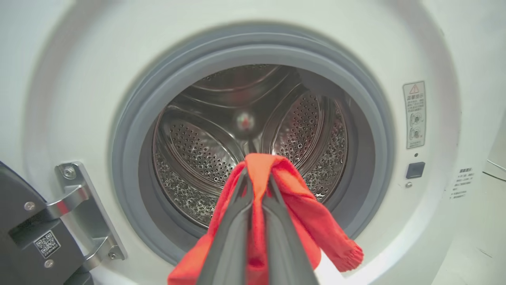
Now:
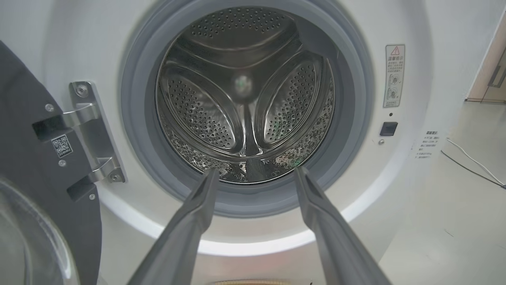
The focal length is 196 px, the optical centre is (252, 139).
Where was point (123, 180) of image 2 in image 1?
[122, 257]
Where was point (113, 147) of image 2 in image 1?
[108, 225]
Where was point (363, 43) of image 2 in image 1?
[377, 86]
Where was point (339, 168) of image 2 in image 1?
[365, 219]
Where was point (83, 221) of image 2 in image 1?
out of view
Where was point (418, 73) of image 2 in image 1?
[442, 109]
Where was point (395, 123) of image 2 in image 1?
[422, 163]
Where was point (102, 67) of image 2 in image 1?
[90, 143]
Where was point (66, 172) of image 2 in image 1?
[55, 272]
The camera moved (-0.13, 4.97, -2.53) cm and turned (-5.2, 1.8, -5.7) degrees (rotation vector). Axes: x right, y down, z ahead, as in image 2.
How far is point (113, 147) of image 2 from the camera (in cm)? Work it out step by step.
Match in image 1: (108, 225)
Lens distortion: small
Corrected for the turn = (108, 225) rotated by (5.2, -1.8, 5.7) degrees = (96, 192)
Parallax in y = 192 - 147 = 45 px
Pixels from centre = 192 - 139 = 53 px
Depth = (focal length × move down - pixels from centre × move ahead) / parallax = (196 × 4.97 - 53 × (-2.53)) / 45 = (974.12 - (-134.09)) / 45 = 1108.21 / 45 = 24.6 cm
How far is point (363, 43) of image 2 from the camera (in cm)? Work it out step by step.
Match in image 1: (377, 86)
Lens distortion: small
Corrected for the turn = (377, 86) rotated by (5.2, -1.8, 5.7) degrees = (377, 80)
Parallax in y = 80 - 43 = 37 px
Pixels from centre = 80 - 139 = -59 px
Depth = (focal length × move down - pixels from centre × move ahead) / parallax = (196 × 4.97 - (-59) × (-2.53)) / 37 = (974.12 - 149.27) / 37 = 824.85 / 37 = 22.3 cm
